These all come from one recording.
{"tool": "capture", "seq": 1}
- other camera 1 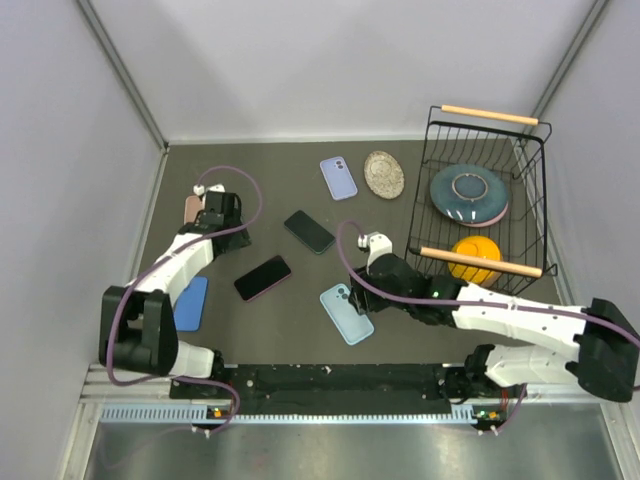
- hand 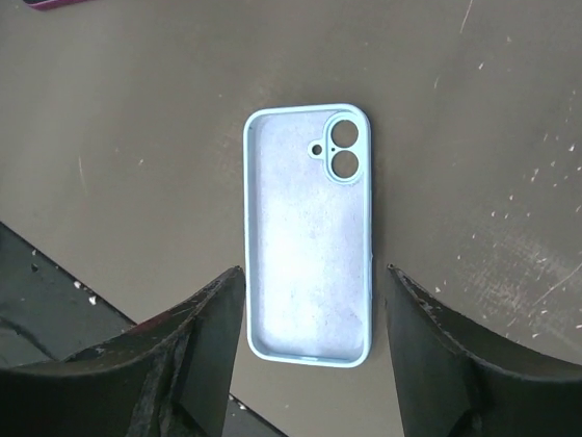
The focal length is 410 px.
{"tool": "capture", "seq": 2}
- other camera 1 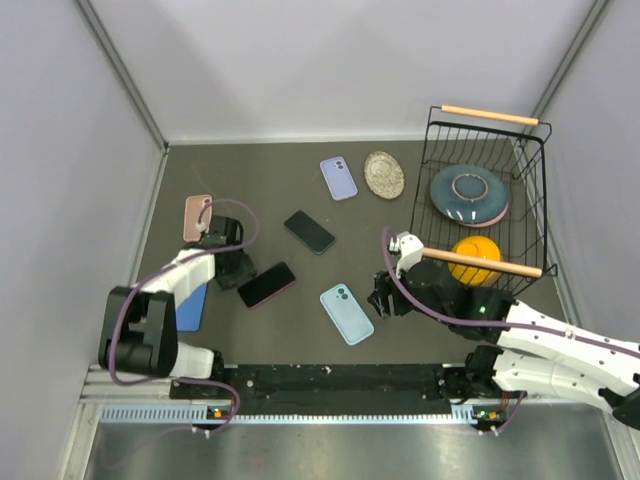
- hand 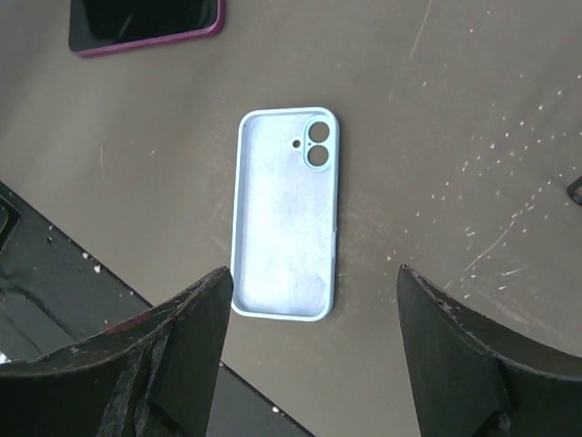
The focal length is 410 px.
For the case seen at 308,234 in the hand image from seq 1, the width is seventy-seven millimetres.
